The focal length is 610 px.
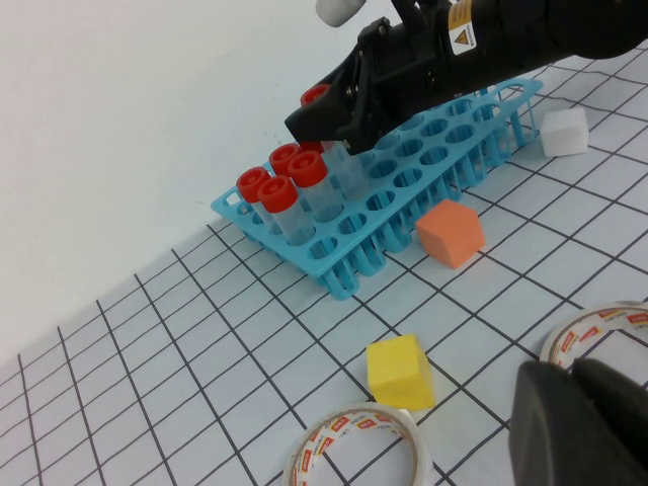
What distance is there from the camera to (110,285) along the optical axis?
0.69m

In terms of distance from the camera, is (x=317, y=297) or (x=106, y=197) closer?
(x=317, y=297)

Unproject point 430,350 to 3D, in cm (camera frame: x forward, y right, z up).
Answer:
(43.8, 7.4, -7.3)

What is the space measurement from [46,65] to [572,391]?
58.8 cm

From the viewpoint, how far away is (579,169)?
52.2 cm

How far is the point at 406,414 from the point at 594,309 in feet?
0.45

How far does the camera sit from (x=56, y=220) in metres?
0.63

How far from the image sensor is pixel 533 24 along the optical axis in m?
0.36

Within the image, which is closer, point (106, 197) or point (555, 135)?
point (555, 135)

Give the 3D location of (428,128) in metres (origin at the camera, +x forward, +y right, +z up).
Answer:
(0.592, 0.099, 0.116)

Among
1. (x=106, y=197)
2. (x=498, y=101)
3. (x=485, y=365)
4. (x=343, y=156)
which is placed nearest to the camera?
(x=485, y=365)

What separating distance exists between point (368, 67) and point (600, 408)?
359mm

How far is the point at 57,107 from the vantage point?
1.930 feet

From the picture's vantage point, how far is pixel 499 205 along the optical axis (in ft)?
1.74

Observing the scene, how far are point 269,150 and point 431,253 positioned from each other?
28.4 cm

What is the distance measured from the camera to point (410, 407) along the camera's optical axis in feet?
1.31

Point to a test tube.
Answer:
(309, 97)

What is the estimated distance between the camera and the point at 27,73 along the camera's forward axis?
22.21 inches
